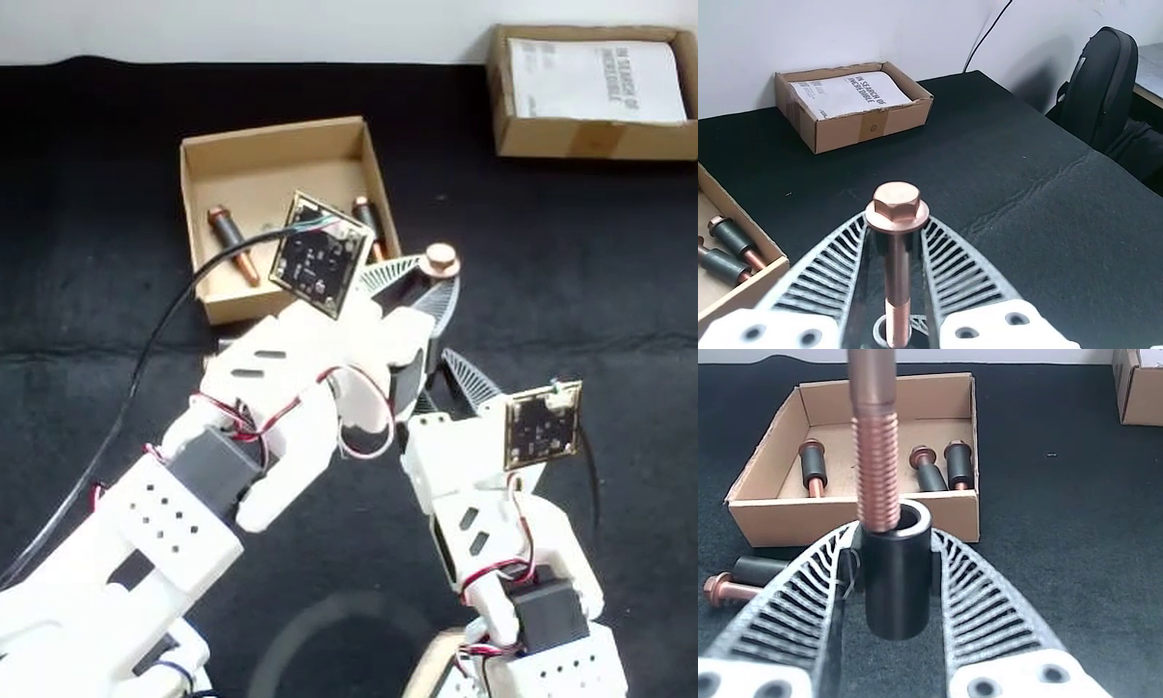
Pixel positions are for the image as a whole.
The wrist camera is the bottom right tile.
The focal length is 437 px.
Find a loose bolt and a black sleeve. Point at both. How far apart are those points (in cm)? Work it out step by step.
Loose bolt: pixel (724, 587), depth ≈ 26.4 cm
Black sleeve: pixel (896, 581), depth ≈ 11.6 cm
Difference across the image ≈ 11.5 cm
Depth difference = 26.4 - 11.6 = 14.8 cm
Distance = √(difference across the image² + depth difference²) = √(11.5² + 14.8²) = 18.7 cm
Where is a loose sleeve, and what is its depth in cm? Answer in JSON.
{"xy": [759, 569], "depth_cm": 26.4}
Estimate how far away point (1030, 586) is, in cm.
25.3
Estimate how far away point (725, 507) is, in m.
0.34
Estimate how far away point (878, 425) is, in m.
0.10
